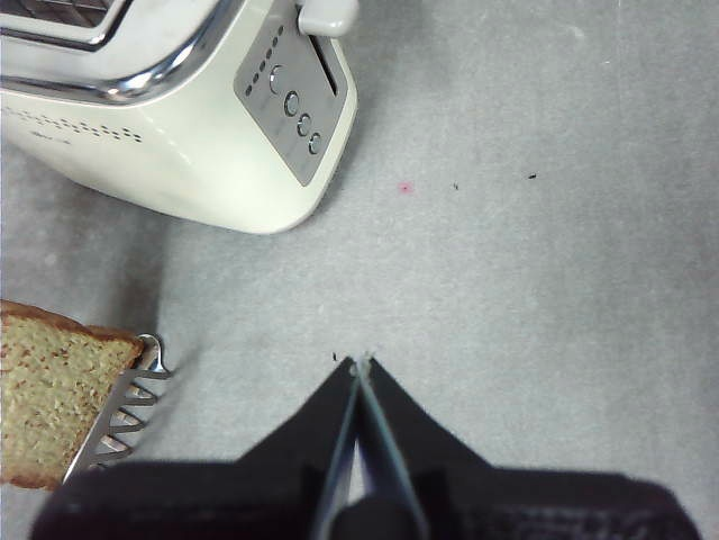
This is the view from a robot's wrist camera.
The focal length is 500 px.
1. If a gripper meant to grasp the rightmost of the bread at (x=55, y=395) or the toaster at (x=169, y=124) in the image slipped onto the other one, which did it end up grasping? Return JSON.
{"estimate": "the bread"}
2. If the bread at (x=55, y=395) were moved across to the opposite side of the gripper, which way would it go in the image, left or right? Return JSON.
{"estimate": "right"}
3. If the hand sits mid-frame, which side of it, left or right, has more room to spare because of the toaster at (x=169, y=124)? Return JSON.
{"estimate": "right"}
4. Turn the image upside down: which of the toaster at (x=169, y=124) or the bread at (x=55, y=395) would now appear higher? Return JSON.
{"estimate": "the bread"}
